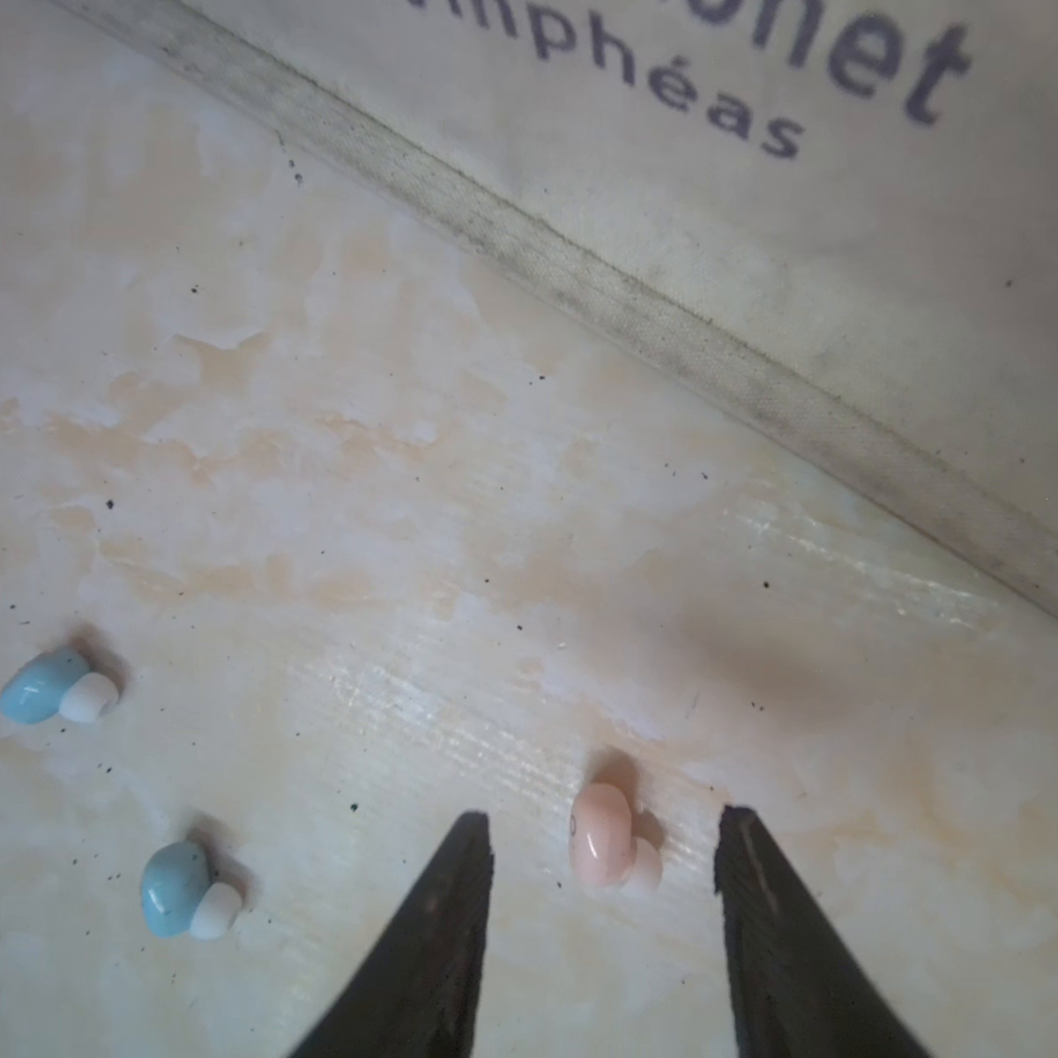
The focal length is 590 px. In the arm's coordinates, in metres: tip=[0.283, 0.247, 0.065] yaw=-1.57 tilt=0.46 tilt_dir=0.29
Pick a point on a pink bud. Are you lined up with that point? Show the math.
Pink bud: at (605, 838)
Going straight down, the gripper lands at: (632, 721)
Error right in the picture ≈ -0.006 m
Error up in the picture ≈ -0.024 m
Picture right, in the arm's axes = (cos(yaw), sin(yaw)) = (cos(-1.57), sin(-1.57)) = (0.001, -1.000)
Picture up, in the arm's axes = (-sin(yaw), cos(yaw)) = (1.000, 0.001)
Move = error right × picture right + error up × picture up = -0.006 × (0.001, -1.000) + (-0.024) × (1.000, 0.001) = (-0.024, 0.006) m
New position = tip + move = (0.283, 0.247) + (-0.024, 0.006) = (0.259, 0.253) m
Length of the move = √((-0.024)² + 0.006²) = 0.025 m
Lined up (within 0.02 m)? 0.025 ≥ 0.02, so no
